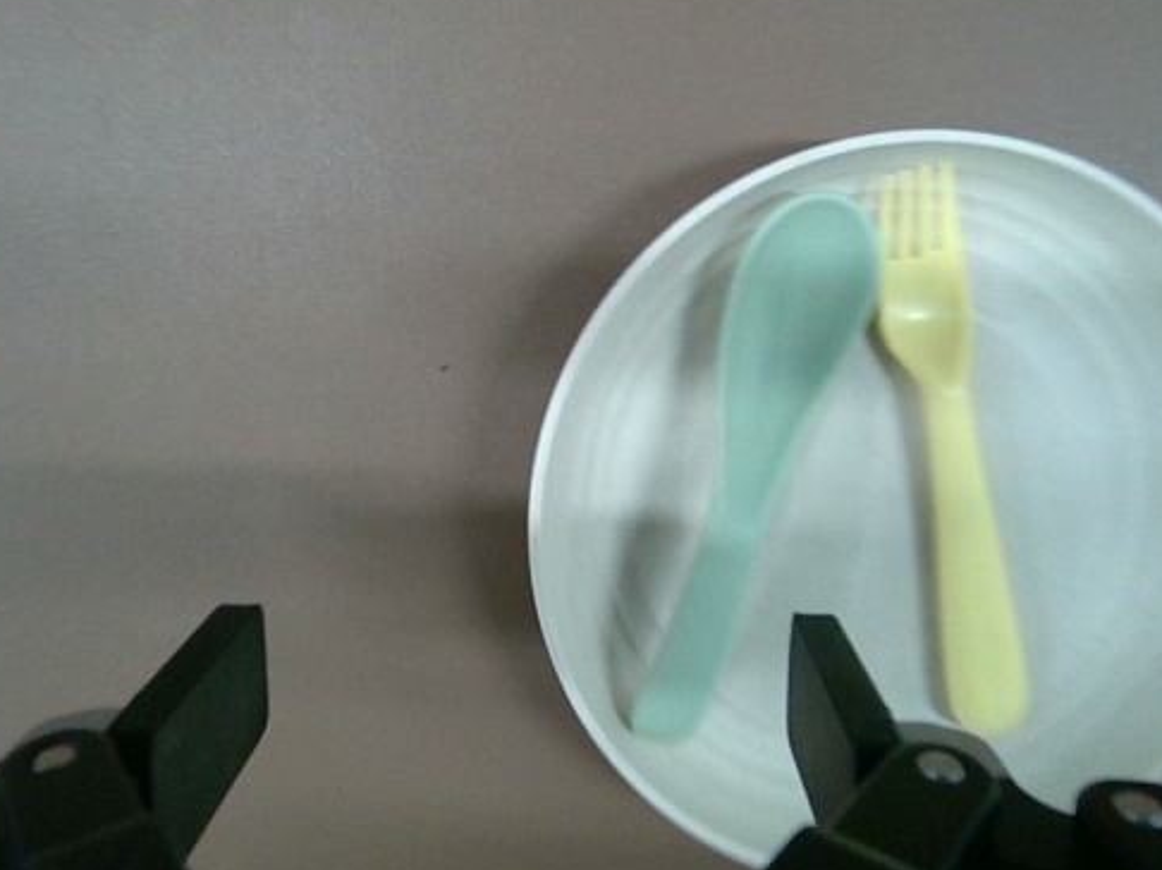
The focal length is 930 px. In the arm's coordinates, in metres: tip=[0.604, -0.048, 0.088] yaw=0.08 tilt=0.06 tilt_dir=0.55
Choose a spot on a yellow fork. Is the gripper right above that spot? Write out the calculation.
Yellow fork: at (957, 500)
Spot straight below the gripper: (529, 554)
Gap right in the picture ~ 0.118 m
Gap up in the picture ~ 0.005 m
Picture right, in the arm's axes = (cos(yaw), sin(yaw)) = (cos(0.08), sin(0.08)) = (0.997, 0.080)
Picture up, in the arm's axes = (-sin(yaw), cos(yaw)) = (-0.080, 0.997)
Move = gap right * picture right + gap up * picture up = 0.118 * (0.997, 0.080) + 0.005 * (-0.080, 0.997) = (0.117, 0.014) m
New position = tip + move = (0.604, -0.048) + (0.117, 0.014) = (0.721, -0.034) m
Distance to move = sqrt(0.117**2 + 0.014**2) = 0.118 m
Lined up (within 0.02 m)? 0.118 >= 0.02, so no
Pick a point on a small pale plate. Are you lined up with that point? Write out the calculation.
Small pale plate: at (1153, 452)
Spot straight below the gripper: (529, 554)
Gap right in the picture ~ 0.177 m
Gap up in the picture ~ 0.016 m
Picture right, in the arm's axes = (cos(yaw), sin(yaw)) = (cos(0.08), sin(0.08)) = (0.997, 0.080)
Picture up, in the arm's axes = (-sin(yaw), cos(yaw)) = (-0.080, 0.997)
Move = gap right * picture right + gap up * picture up = 0.177 * (0.997, 0.080) + 0.016 * (-0.080, 0.997) = (0.175, 0.030) m
New position = tip + move = (0.604, -0.048) + (0.175, 0.030) = (0.779, -0.018) m
Distance to move = sqrt(0.175**2 + 0.030**2) = 0.178 m
Lined up (within 0.02 m)? 0.178 >= 0.02, so no
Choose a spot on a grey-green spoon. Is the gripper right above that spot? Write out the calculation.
Grey-green spoon: at (766, 452)
Spot straight below the gripper: (529, 554)
Gap right in the picture ~ 0.062 m
Gap up in the picture ~ 0.022 m
Picture right, in the arm's axes = (cos(yaw), sin(yaw)) = (cos(0.08), sin(0.08)) = (0.997, 0.080)
Picture up, in the arm's axes = (-sin(yaw), cos(yaw)) = (-0.080, 0.997)
Move = gap right * picture right + gap up * picture up = 0.062 * (0.997, 0.080) + 0.022 * (-0.080, 0.997) = (0.060, 0.027) m
New position = tip + move = (0.604, -0.048) + (0.060, 0.027) = (0.664, -0.021) m
Distance to move = sqrt(0.060**2 + 0.027**2) = 0.066 m
Lined up (within 0.02 m)? 0.066 >= 0.02, so no
